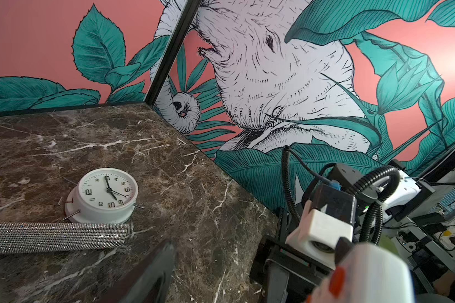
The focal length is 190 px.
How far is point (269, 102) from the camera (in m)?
0.720
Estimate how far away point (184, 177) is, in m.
0.600
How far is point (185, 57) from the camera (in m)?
0.768
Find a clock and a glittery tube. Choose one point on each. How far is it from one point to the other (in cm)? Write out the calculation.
Clock: at (100, 200), depth ~ 35.9 cm
Glittery tube: at (74, 234), depth ~ 30.2 cm
Offset in the image plane ~ 3.6 cm
Depth offset = 35.9 - 30.2 = 5.7 cm
Distance = sqrt(offset in the image plane**2 + depth offset**2) = sqrt(3.6**2 + 5.7**2) = 6.7 cm
